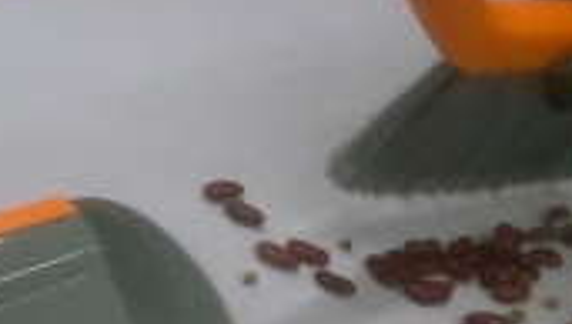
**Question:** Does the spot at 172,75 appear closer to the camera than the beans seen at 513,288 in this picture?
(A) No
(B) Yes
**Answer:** (A)

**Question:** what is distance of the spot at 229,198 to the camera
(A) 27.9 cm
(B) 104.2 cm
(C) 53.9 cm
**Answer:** (A)

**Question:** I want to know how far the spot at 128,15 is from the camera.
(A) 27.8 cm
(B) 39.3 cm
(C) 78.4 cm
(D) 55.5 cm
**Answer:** (B)

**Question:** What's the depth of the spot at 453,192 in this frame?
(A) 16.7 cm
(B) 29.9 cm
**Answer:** (B)

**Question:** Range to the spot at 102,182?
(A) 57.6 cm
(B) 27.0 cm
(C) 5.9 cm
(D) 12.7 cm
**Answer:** (B)

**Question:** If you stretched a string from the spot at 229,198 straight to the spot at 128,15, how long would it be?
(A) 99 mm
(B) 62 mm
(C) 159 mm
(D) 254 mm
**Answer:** (C)

